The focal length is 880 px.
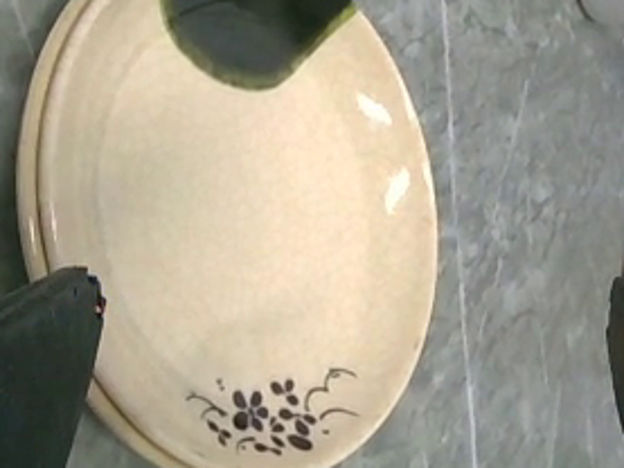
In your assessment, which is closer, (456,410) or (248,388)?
(248,388)

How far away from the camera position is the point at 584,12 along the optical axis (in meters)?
0.533

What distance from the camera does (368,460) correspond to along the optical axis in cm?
30.6

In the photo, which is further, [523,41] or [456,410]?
[523,41]

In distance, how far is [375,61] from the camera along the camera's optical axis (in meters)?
0.291

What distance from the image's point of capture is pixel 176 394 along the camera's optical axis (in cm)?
22.8

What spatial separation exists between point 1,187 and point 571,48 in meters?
0.386

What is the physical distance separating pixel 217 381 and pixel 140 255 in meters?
0.041

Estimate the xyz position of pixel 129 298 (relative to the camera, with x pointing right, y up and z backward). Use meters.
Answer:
(-0.045, -0.016, -0.226)

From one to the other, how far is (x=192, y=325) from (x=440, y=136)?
170 mm

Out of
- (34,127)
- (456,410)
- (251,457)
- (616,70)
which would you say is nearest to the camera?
(34,127)

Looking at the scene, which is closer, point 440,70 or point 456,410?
point 456,410

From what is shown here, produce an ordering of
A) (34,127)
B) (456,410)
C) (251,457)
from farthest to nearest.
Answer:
(456,410) > (251,457) > (34,127)

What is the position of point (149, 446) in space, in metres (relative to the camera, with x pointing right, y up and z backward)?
(-0.037, -0.049, -0.212)

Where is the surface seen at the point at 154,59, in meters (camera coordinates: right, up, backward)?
(-0.041, 0.046, -0.235)

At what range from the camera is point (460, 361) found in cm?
36.3

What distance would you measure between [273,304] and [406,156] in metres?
0.075

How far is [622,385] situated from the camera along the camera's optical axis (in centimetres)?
13.6

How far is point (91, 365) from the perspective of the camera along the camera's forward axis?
5.90 inches

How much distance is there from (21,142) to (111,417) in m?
0.064

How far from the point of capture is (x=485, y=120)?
406 mm

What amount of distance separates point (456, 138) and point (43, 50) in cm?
22.0

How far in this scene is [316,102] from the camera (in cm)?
28.5
